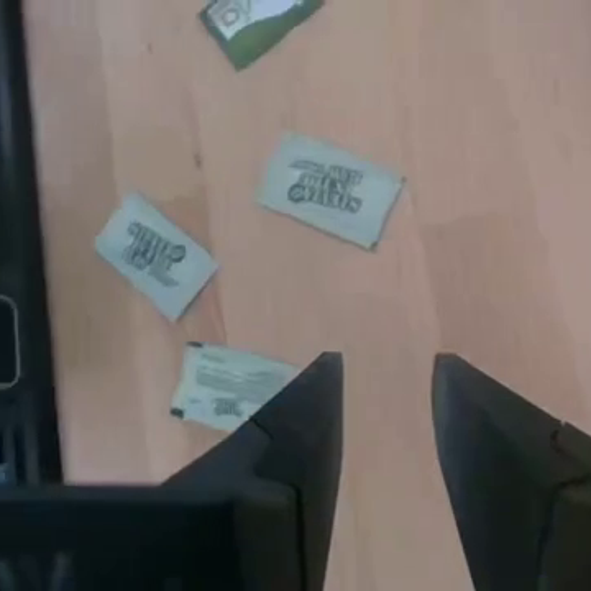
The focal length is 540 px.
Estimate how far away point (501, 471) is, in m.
0.07
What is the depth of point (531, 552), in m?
0.07
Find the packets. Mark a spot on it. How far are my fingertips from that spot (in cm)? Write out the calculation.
Where the fingertips would meet: pixel (389, 387), depth ≈ 10.9 cm
Packets: pixel (327, 187), depth ≈ 23.7 cm
Forward = object depth - fingertip depth = 23.7 - 10.9 = 12.8 cm
Right of the fingertips ≈ -1.5 cm
Down from the fingertips ≈ -6.6 cm
Straight-line distance = sqrt(forward^2 + right^2 + down^2) = sqrt(12.8^2 + (-1.5)^2 + (-6.6)^2) = 14.5 cm
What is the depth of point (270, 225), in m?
0.24
